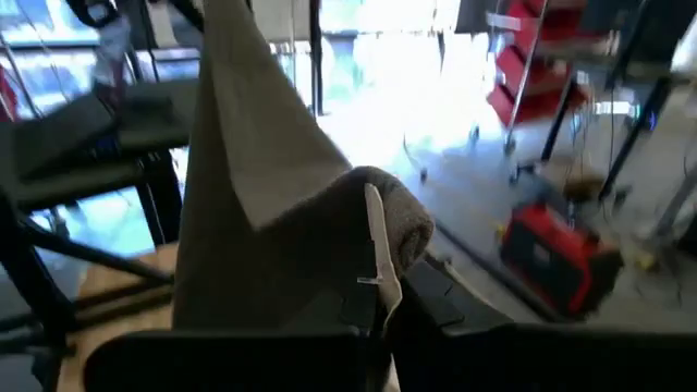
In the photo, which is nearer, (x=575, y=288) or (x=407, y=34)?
(x=575, y=288)

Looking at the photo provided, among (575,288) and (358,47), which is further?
(358,47)

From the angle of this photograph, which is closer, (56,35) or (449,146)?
(56,35)

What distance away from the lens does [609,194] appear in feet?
8.380

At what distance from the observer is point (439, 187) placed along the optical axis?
9.541 feet

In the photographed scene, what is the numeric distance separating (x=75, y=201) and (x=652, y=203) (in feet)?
10.842

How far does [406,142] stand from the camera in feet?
12.074

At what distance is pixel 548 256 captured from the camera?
170.9 centimetres

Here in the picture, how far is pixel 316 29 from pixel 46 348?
315.6 centimetres

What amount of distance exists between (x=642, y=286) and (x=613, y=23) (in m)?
1.545

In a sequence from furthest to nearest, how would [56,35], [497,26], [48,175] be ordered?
[497,26] → [56,35] → [48,175]

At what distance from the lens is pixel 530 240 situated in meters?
1.816

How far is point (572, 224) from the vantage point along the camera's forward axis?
169.9 cm

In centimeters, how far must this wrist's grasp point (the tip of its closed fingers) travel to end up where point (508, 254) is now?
214.1

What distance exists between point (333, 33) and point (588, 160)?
2.443 m

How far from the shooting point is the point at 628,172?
8.944 feet

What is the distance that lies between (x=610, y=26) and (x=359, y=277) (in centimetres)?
278.6

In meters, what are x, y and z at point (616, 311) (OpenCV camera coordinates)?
(1.365, 0.584, 1.775)

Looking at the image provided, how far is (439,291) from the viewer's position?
0.071 meters

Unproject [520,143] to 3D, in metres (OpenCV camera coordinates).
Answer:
(1.642, -0.519, 3.364)

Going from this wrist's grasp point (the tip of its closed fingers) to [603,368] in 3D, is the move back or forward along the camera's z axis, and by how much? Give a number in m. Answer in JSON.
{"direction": "back", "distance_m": 0.075}

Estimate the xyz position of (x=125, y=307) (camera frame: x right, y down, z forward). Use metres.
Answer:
(-0.449, 0.222, 0.703)

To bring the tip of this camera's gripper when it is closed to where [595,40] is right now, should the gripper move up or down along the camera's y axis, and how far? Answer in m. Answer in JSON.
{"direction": "up", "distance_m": 1.045}

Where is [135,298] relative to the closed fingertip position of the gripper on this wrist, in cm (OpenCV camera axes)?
(-45.2, 19.2, 61.5)

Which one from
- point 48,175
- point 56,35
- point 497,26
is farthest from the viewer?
point 497,26

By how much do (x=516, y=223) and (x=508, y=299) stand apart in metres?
0.410

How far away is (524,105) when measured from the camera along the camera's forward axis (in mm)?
3078
